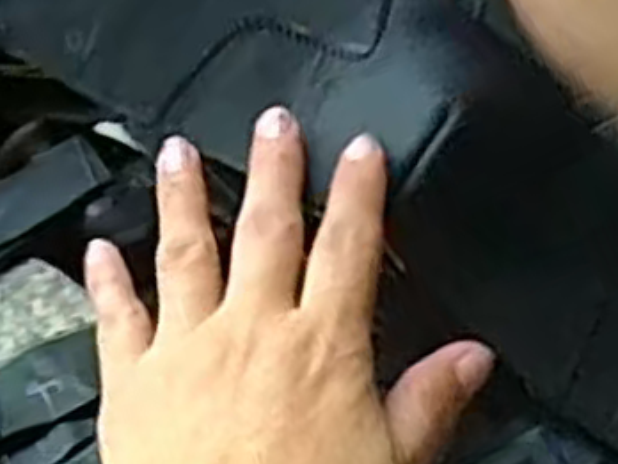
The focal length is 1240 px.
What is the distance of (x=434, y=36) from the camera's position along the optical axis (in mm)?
413

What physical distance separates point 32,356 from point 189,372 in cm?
9.0

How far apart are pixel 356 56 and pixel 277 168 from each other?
57 millimetres

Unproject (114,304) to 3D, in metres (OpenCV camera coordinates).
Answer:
(-0.058, 0.022, 0.370)

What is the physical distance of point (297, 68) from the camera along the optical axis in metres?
0.412

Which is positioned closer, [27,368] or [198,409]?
[198,409]

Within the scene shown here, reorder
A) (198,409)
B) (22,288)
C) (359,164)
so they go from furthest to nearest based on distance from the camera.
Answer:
1. (22,288)
2. (359,164)
3. (198,409)

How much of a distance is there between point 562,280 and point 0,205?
19.9 centimetres

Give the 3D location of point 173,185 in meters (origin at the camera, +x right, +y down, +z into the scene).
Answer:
(-0.042, -0.014, 0.387)

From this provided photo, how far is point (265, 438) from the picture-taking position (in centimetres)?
31.5

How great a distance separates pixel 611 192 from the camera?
43.1 centimetres

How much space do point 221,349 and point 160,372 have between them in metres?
0.018

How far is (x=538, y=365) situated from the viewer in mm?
407

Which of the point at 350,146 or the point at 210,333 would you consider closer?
the point at 210,333

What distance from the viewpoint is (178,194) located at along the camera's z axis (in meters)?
0.384

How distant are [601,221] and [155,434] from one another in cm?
18.4

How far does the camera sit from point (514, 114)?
1.402ft

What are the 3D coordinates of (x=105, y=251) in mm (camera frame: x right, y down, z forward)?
(-64, 6, 391)

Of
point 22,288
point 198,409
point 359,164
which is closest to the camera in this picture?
point 198,409

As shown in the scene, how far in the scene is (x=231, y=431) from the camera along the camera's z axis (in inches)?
12.47

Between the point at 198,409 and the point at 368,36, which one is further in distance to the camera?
the point at 368,36

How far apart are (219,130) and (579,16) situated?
0.413 ft

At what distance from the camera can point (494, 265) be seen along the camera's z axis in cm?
41.8
